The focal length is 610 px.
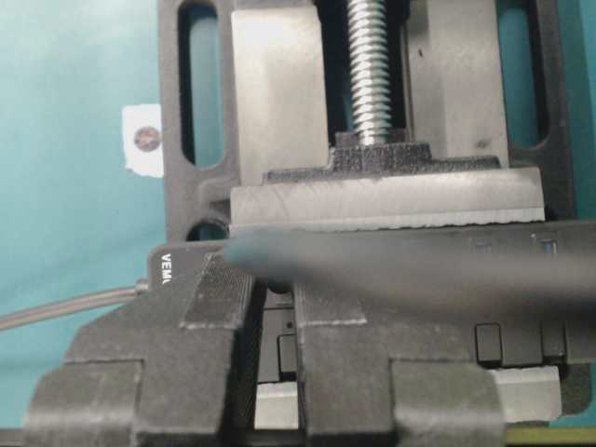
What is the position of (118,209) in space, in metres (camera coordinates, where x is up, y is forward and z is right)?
(0.009, 0.247, -0.072)

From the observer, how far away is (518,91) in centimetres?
25.0

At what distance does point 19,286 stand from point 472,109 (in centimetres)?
19.1

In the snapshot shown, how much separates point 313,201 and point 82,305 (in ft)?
0.28

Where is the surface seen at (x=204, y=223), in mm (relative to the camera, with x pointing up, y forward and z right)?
(3, 236, -36)

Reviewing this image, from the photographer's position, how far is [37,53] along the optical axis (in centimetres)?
25.1

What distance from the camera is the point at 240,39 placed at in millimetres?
222

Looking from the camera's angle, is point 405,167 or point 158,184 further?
point 158,184

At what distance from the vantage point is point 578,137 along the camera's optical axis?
0.25m

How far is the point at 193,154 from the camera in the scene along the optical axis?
0.813 feet

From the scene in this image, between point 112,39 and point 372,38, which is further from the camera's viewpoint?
point 112,39

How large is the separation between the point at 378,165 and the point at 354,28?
0.05 meters

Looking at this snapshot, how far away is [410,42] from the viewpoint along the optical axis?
222 millimetres

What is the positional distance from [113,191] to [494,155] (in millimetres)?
150

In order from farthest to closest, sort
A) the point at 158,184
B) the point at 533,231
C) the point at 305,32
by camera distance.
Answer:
the point at 158,184 > the point at 305,32 > the point at 533,231

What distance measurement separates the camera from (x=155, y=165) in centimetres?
24.8

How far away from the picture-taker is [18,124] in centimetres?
24.9

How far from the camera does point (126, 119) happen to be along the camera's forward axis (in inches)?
9.81

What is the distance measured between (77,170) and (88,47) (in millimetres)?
51

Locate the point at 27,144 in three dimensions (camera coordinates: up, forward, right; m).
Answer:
(0.036, 0.249, -0.110)

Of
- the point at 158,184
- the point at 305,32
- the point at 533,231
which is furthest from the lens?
the point at 158,184

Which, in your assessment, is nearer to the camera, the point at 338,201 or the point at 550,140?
the point at 338,201

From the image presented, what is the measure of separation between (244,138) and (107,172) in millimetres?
66
